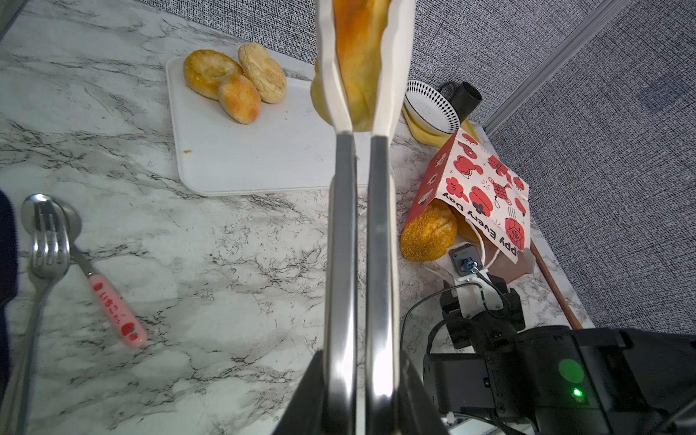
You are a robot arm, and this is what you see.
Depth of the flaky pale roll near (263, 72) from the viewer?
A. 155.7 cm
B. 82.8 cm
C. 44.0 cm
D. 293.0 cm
C
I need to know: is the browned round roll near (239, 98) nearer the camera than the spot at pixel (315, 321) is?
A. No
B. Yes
A
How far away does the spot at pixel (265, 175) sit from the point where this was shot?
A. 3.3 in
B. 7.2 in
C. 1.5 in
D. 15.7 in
D
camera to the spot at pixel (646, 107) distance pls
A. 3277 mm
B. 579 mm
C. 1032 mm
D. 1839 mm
B
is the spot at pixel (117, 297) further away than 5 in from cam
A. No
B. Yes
B
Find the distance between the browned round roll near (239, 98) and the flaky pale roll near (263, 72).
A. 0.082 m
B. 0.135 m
A
